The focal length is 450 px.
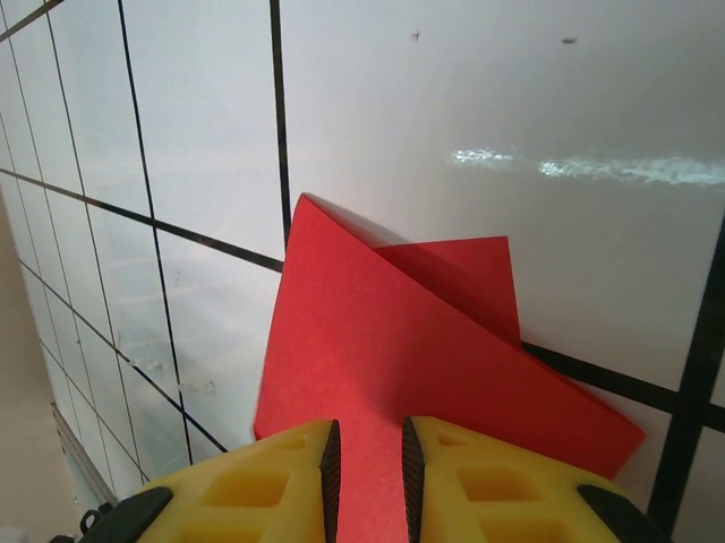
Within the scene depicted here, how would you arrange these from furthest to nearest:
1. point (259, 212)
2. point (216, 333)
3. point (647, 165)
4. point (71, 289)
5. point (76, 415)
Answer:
1. point (76, 415)
2. point (71, 289)
3. point (216, 333)
4. point (259, 212)
5. point (647, 165)

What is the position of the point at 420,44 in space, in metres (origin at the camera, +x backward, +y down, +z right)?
(-0.085, -0.044, 0.011)

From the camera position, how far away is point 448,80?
8.3cm

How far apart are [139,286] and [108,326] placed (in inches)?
3.44

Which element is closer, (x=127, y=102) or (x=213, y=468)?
(x=213, y=468)

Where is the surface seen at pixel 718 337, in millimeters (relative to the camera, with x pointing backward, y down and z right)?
(-63, 9, 51)

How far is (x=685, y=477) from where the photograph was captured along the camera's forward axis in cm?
7.1

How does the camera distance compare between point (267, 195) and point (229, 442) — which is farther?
point (229, 442)

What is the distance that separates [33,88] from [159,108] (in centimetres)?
18.7

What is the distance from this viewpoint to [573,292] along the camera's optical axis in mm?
76

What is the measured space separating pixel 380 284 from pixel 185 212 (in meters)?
0.104

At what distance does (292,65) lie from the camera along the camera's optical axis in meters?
0.112

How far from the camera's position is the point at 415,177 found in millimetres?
94

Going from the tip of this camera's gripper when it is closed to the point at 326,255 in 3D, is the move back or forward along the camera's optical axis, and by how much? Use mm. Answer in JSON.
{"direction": "forward", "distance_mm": 24}

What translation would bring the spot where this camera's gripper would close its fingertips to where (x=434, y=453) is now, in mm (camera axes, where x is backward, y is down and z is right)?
(20, -6, 10)

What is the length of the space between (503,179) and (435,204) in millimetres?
16

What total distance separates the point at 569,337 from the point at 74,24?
0.253 metres

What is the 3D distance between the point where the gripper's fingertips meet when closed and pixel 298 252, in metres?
0.056

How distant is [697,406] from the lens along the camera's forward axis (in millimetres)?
67

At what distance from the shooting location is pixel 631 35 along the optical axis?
0.204 ft

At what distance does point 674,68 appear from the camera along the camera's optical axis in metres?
0.060

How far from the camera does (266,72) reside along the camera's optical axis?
119mm

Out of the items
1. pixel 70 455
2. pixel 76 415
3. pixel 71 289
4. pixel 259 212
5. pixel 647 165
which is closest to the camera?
pixel 647 165

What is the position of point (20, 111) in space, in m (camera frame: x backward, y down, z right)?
(-0.325, -0.121, -0.250)

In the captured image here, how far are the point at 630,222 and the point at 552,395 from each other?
33 mm

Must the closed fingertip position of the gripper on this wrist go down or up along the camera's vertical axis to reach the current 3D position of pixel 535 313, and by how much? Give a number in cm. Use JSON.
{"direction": "up", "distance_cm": 2.7}
